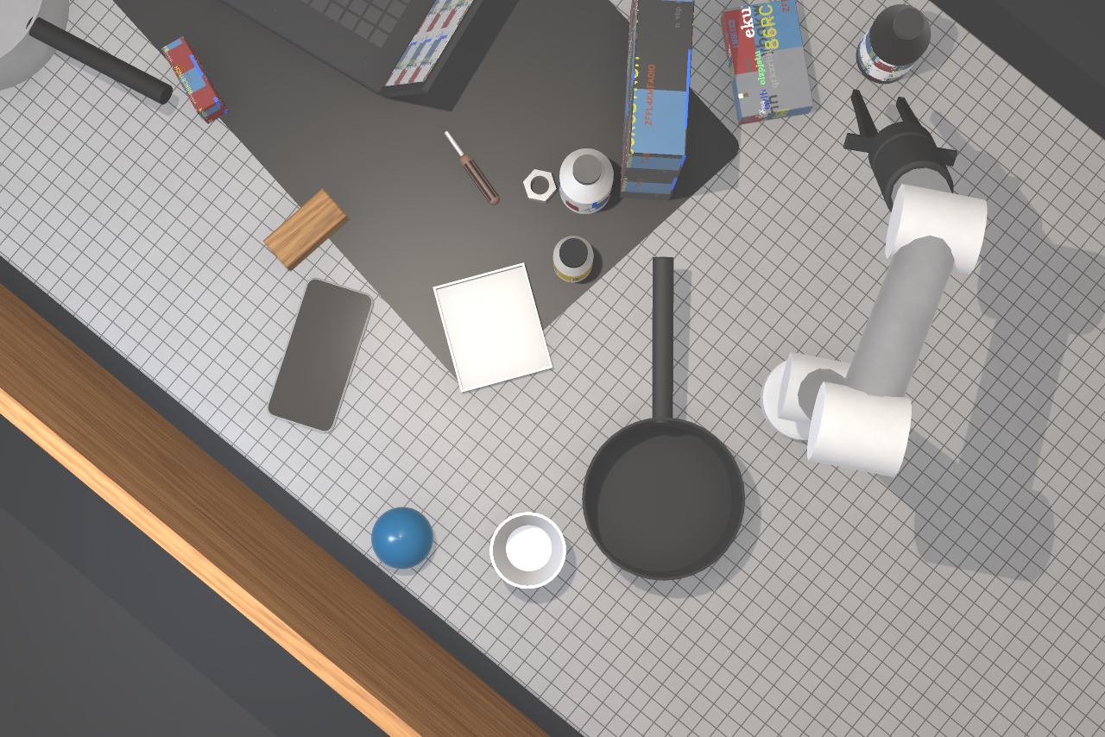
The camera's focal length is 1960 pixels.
| straight-line distance the box at [656, 97] to the ball at [402, 538] | 0.5 m |
